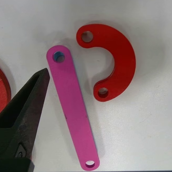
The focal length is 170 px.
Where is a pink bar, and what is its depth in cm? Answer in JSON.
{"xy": [72, 106], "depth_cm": 14.9}
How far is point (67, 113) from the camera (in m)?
0.151
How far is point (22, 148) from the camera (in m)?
0.077
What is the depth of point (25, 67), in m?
0.146
